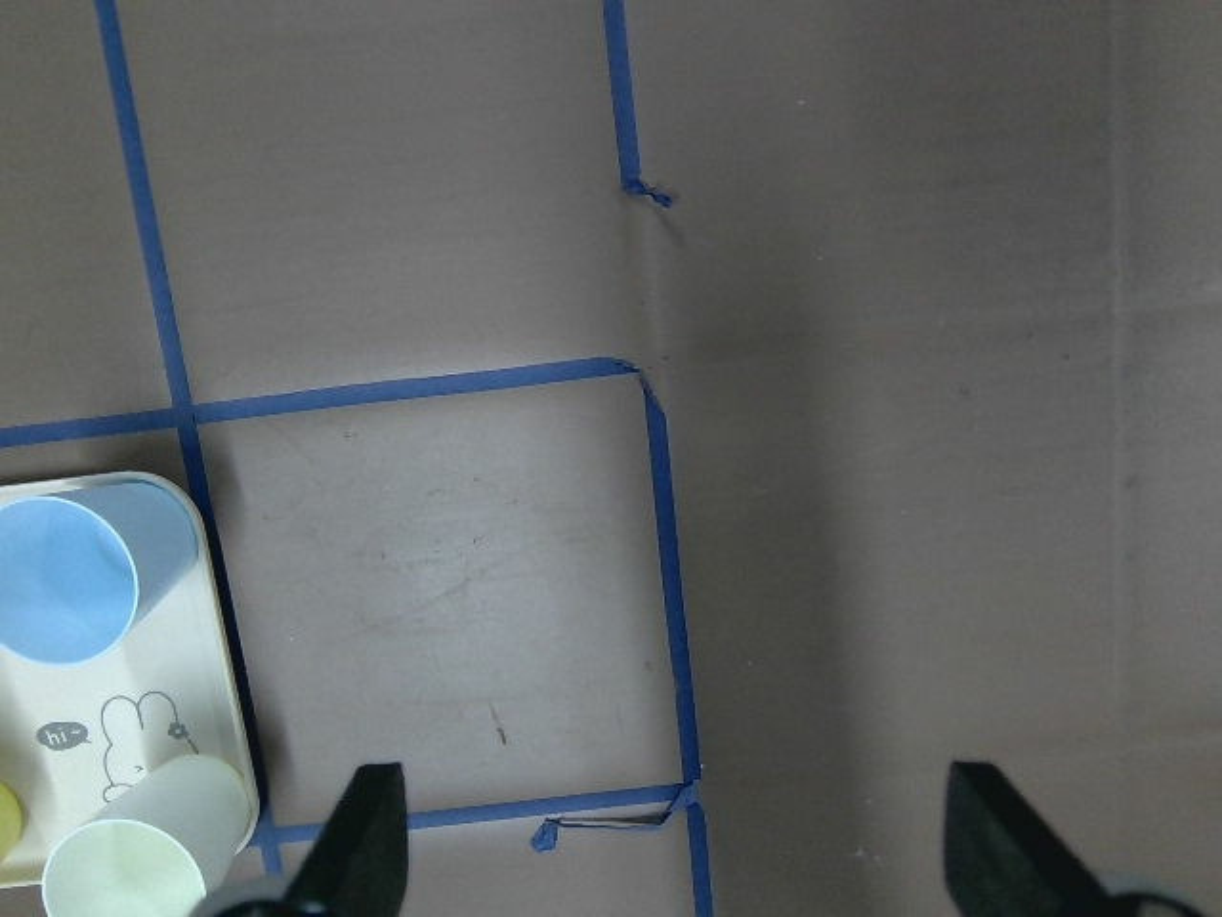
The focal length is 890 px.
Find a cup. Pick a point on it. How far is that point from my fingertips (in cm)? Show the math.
Where the fingertips would meet: pixel (684, 780), depth ≈ 16.0 cm
Cup: pixel (90, 554), depth ≈ 45.4 cm
Forward = object depth - fingertip depth = 45.4 - 16.0 = 29.4 cm
Right of the fingertips ≈ -28.2 cm
Down from the fingertips ≈ -1.0 cm
Total distance = sqrt(forward^2 + right^2 + down^2) = sqrt(29.4^2 + (-28.2)^2 + (-1.0)^2) = 40.8 cm
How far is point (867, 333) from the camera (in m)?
0.450
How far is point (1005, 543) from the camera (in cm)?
47.1
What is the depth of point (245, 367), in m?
0.450
